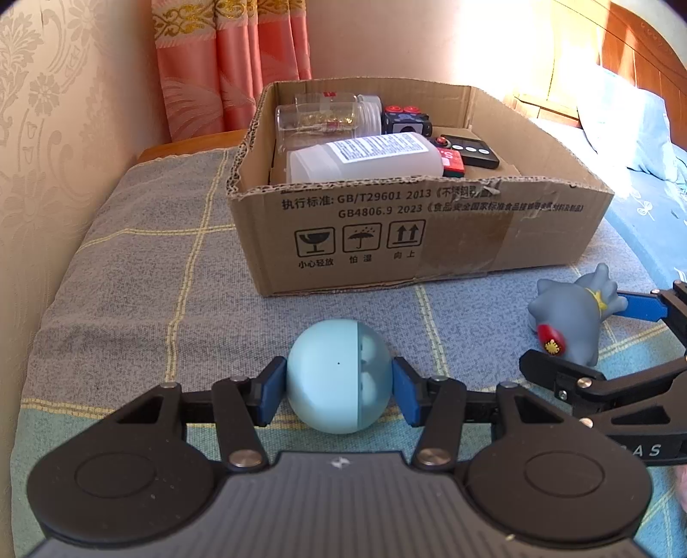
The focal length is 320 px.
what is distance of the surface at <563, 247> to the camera 19.4 cm from the camera.
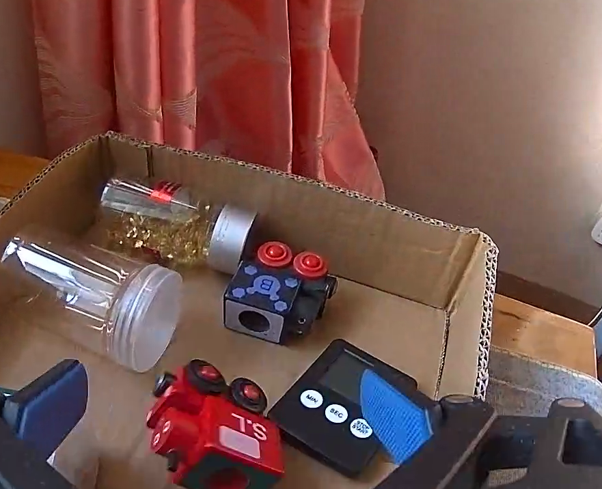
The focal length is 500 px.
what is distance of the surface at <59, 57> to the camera 42.7 cm from the camera.
